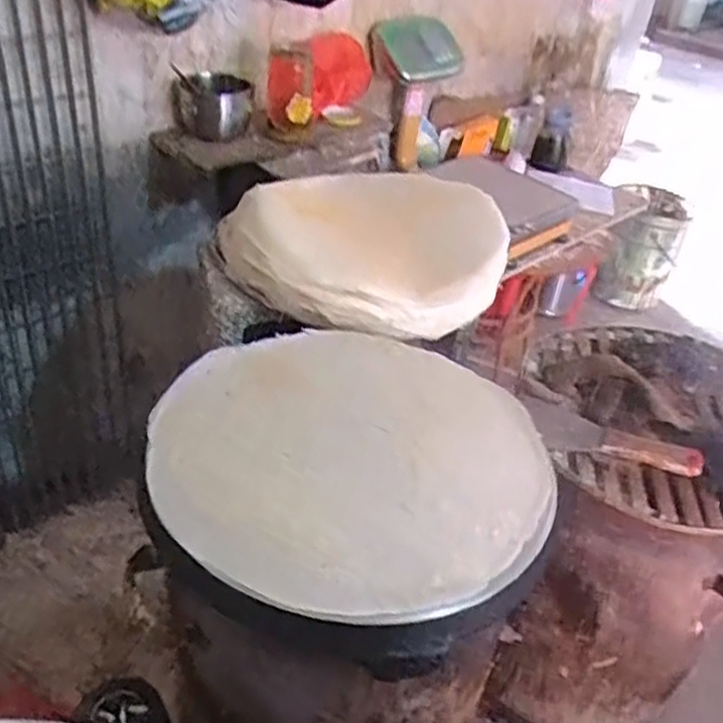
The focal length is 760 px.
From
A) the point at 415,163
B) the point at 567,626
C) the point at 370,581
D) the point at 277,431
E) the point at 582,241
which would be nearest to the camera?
the point at 370,581

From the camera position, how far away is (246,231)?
1060 millimetres

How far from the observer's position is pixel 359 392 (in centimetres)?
76.6

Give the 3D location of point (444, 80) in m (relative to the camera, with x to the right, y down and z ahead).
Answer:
(0.255, -0.866, 2.324)

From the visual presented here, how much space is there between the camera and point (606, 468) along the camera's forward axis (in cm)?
91.2

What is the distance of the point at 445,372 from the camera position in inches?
33.85

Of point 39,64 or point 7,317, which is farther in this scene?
point 7,317

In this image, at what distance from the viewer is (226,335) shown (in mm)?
1052

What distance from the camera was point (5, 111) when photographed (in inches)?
54.69

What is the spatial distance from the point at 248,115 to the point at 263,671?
4.172ft

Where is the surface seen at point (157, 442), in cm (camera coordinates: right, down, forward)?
(-19.5, 7.7, 72.1)

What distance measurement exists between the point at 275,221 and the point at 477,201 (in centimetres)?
31.8

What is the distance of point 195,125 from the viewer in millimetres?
1620

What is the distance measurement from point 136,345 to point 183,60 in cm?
66.3

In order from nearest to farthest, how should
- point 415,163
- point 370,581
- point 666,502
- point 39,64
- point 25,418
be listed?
point 370,581 < point 666,502 < point 39,64 < point 25,418 < point 415,163

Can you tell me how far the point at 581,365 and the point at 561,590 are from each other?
12.32 inches

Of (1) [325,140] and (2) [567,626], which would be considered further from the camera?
(1) [325,140]

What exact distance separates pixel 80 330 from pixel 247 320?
0.809 metres

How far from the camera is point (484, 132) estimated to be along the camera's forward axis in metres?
2.513

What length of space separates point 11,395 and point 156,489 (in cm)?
114.9

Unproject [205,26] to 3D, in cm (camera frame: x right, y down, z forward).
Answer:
(-33.7, -72.5, 163.7)

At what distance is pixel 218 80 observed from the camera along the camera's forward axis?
63.50 inches

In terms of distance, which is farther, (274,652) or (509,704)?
(509,704)
